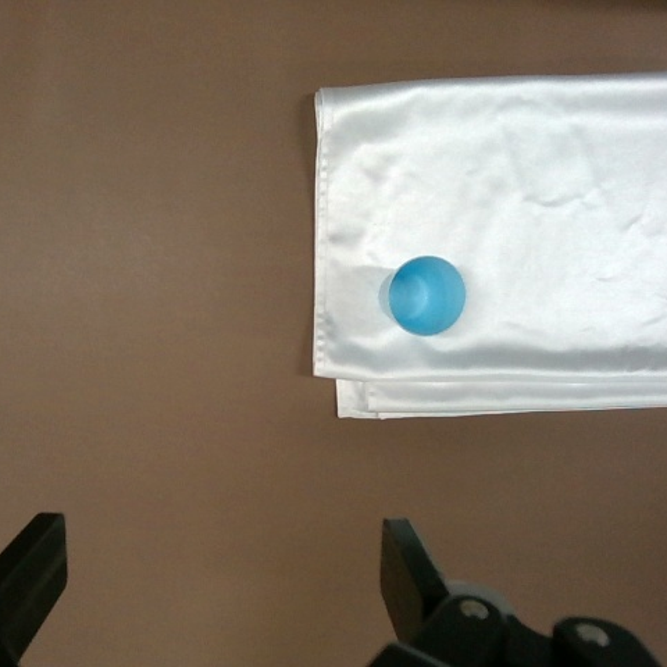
To place the cloth near <552, 186> at the blue cup, the robot would have to move it horizontally to the left in the image.
In image terms, the vertical direction the cloth near <552, 186> must move to reach the blue cup is down.
